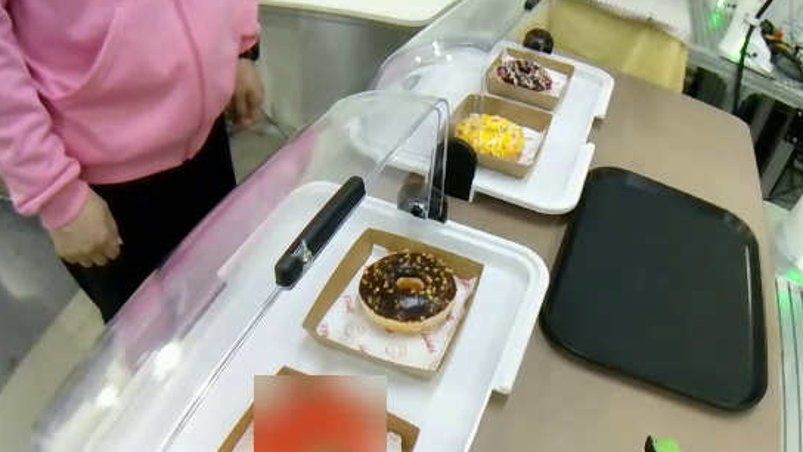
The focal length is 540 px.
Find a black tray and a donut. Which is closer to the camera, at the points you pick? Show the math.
Black tray: pixel (654, 291), depth ≈ 59.4 cm
Donut: pixel (408, 287), depth ≈ 51.3 cm
Depths: 51.3 < 59.4
Answer: donut
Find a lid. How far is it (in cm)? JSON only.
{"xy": [158, 356], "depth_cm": 26.4}
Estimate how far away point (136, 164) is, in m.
0.633
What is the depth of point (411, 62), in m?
0.793
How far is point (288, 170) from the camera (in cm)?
36.8
